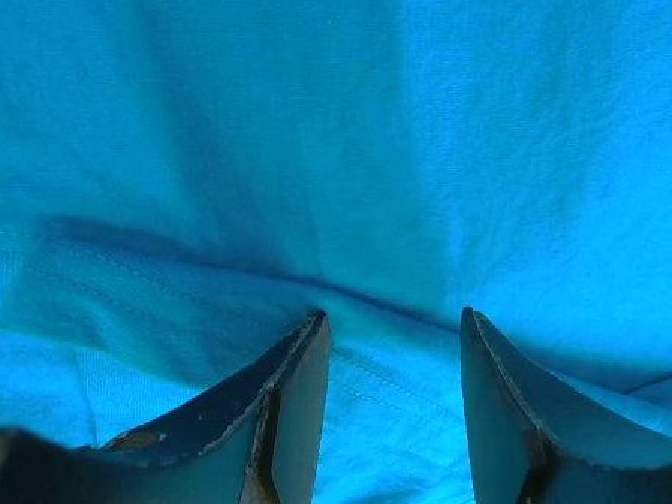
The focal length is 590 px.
- tool tip to the blue cloth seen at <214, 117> (inches): 2.7
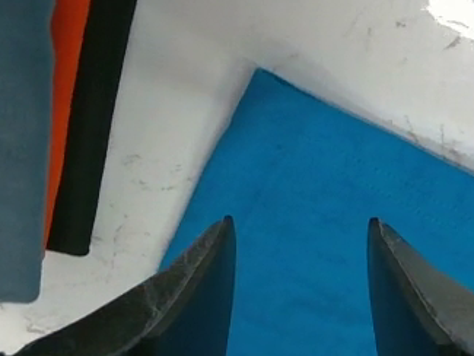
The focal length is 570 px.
- tool tip to the blue cloth seen at <301, 172> (inches): 1.9
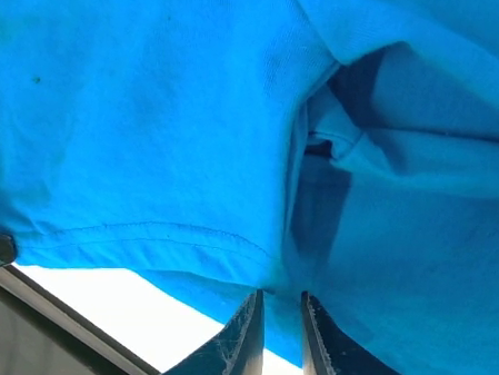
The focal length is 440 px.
- tool tip to the blue cloth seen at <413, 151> (inches): 2.6
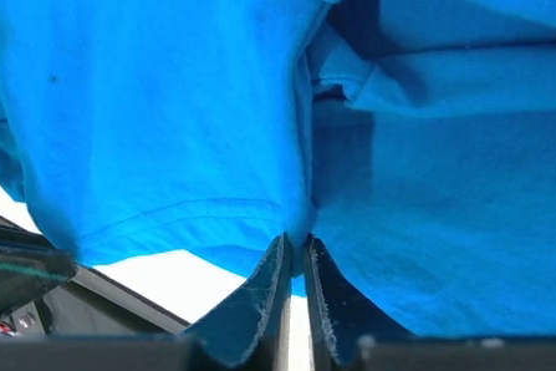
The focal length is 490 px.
- tool tip to the blue cloth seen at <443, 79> (inches): 2.6
